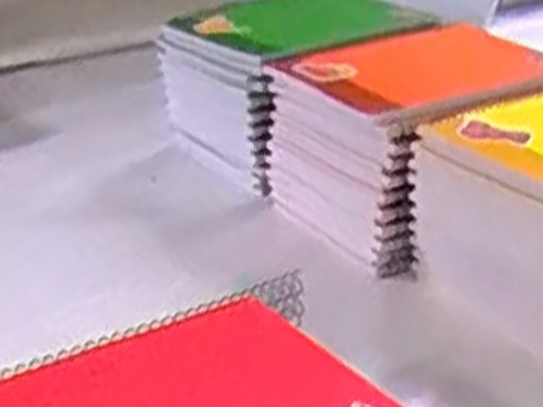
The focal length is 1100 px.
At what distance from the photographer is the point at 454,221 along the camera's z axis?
0.73 meters

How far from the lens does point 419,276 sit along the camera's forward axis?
2.485 ft

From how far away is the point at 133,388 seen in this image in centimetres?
51.7

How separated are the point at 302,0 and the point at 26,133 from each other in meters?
0.29

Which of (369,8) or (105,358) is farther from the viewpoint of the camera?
(369,8)

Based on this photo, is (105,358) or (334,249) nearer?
(105,358)

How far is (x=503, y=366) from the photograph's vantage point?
2.181 feet

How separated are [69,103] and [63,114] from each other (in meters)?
0.02

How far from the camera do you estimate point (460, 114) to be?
2.376ft

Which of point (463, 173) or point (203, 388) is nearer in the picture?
point (203, 388)

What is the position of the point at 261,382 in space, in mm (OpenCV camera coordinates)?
(-5, 89, 548)

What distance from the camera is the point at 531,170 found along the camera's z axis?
67.8 centimetres

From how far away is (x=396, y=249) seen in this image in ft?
2.48

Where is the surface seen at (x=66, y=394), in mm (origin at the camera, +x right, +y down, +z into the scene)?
(-91, 85, 494)

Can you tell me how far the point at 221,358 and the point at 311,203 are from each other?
1.121 feet

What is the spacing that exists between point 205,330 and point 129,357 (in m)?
0.04

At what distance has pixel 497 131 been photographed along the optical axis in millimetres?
694

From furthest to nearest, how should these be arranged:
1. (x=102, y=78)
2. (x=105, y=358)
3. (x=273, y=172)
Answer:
(x=102, y=78), (x=273, y=172), (x=105, y=358)

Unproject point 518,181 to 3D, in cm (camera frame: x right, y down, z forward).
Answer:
(15.5, -1.4, 68.7)

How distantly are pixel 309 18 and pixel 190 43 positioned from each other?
0.10 metres

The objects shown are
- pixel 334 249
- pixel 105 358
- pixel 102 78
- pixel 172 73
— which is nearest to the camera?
pixel 105 358

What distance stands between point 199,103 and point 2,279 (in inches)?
10.48

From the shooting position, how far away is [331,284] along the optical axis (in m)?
0.78
